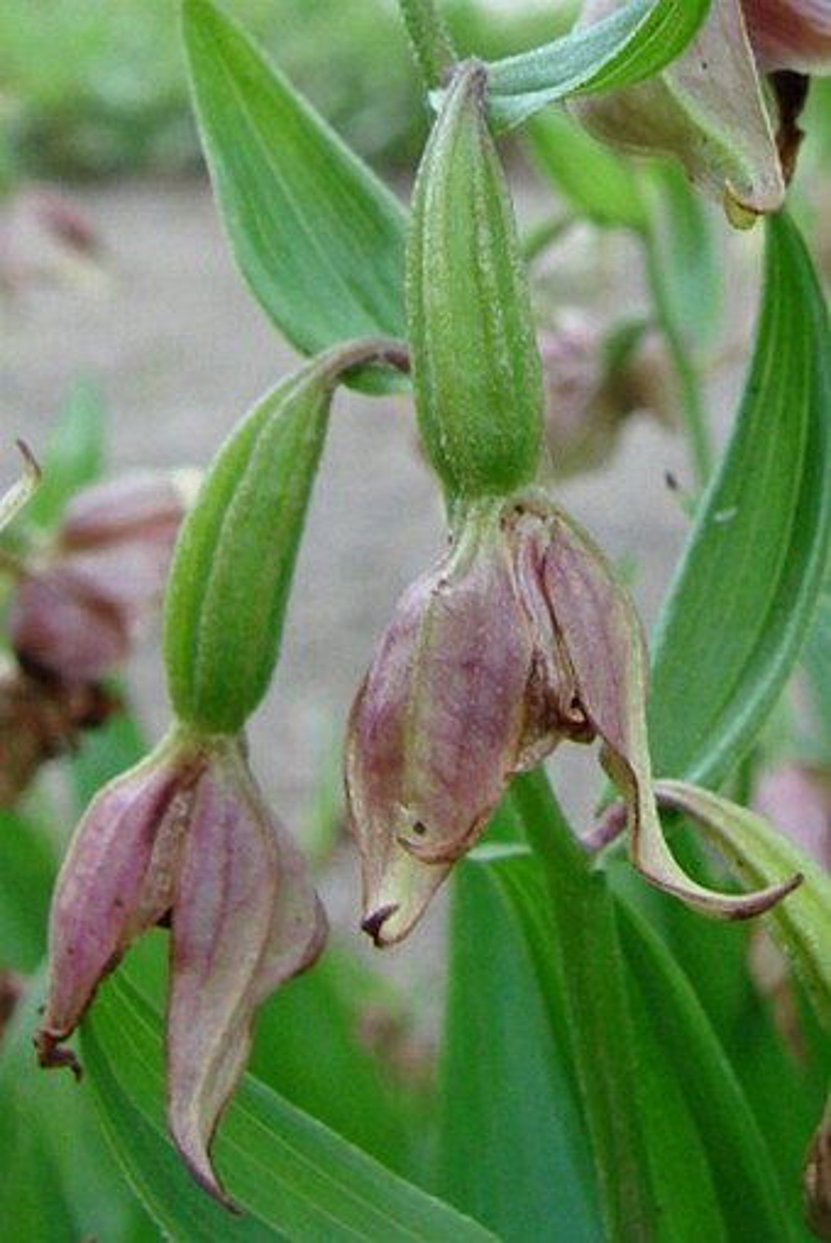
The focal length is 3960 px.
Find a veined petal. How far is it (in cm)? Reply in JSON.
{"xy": [230, 946], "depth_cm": 20.4}
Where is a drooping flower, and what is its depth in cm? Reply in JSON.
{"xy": [208, 914], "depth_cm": 20.4}
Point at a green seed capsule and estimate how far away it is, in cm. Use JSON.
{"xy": [472, 308], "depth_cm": 19.0}
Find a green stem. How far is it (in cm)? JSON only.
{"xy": [680, 365], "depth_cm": 30.5}
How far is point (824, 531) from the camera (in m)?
0.216
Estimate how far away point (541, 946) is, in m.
0.231
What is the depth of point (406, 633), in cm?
18.6
